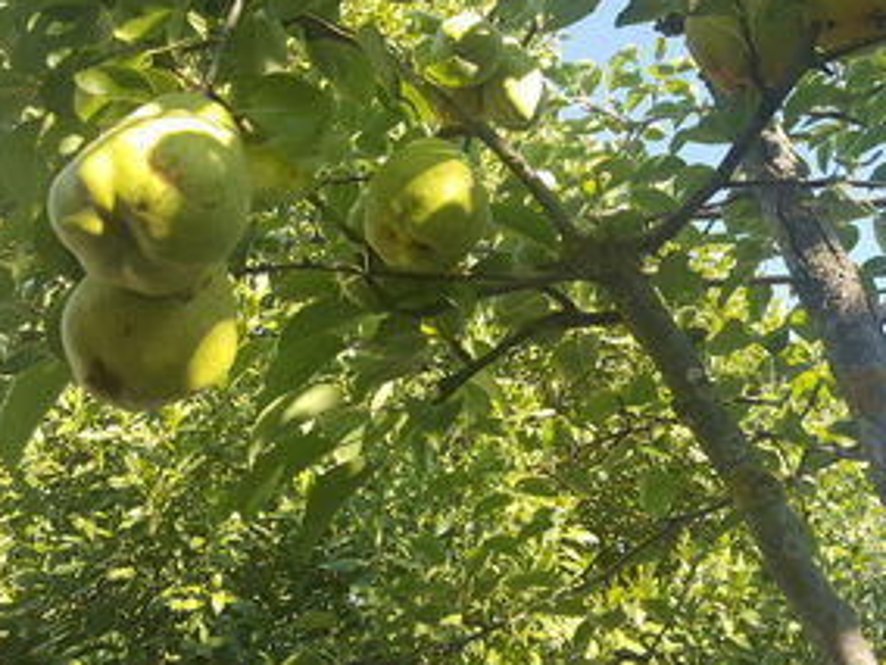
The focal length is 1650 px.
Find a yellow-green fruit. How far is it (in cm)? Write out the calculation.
Position in the image: (157, 198)
Endpoints: (82, 263), (235, 129)
Apparent size = √((235 − 82)² + (263 − 129)²) = 203 px
True size ≈ 8.8 cm
Distance = focal length × true size ÷ apparent size = 1650 × 8.8 ÷ 203 = 71.5 cm
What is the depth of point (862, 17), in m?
0.896
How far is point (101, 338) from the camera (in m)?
0.772
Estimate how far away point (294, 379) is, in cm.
94.0
